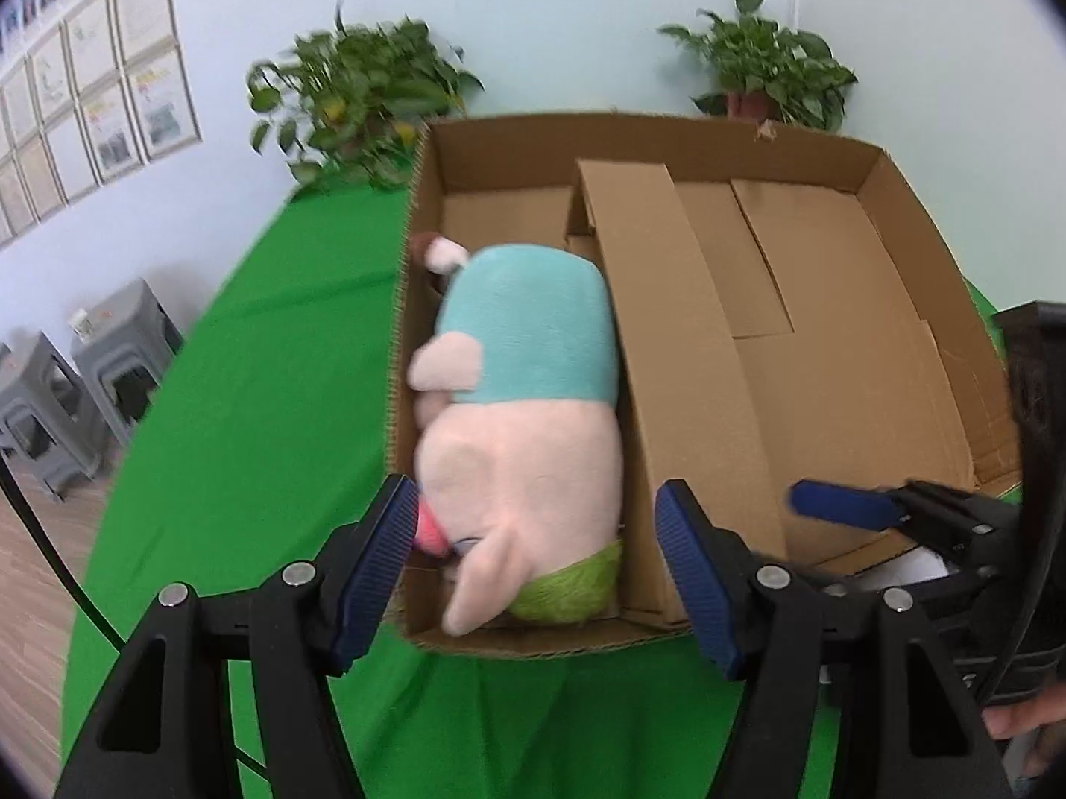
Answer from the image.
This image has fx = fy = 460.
Counting pixel columns from the left edge, does the cardboard box seen at <802, 329> come after the middle column? -> yes
Should a person facing the camera turn right to look at the cardboard box seen at <802, 329>? -> no
